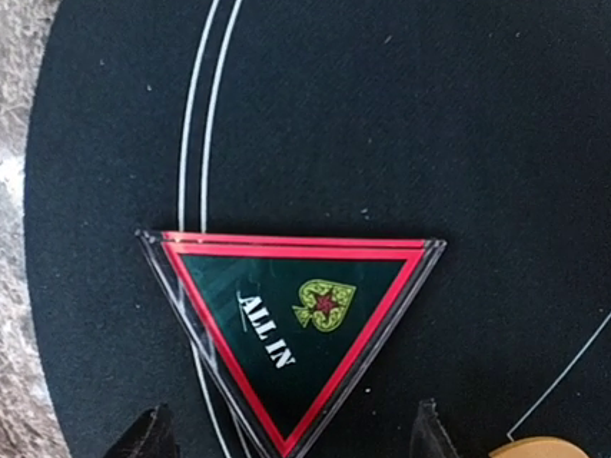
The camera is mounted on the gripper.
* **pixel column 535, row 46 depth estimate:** 11 centimeters
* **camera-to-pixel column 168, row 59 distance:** 11 centimeters
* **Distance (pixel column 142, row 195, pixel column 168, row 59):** 3 centimeters
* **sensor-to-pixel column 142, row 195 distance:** 11 centimeters
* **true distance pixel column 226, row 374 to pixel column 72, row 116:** 8 centimeters
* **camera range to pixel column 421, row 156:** 11 centimeters
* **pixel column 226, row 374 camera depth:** 12 centimeters
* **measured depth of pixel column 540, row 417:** 12 centimeters
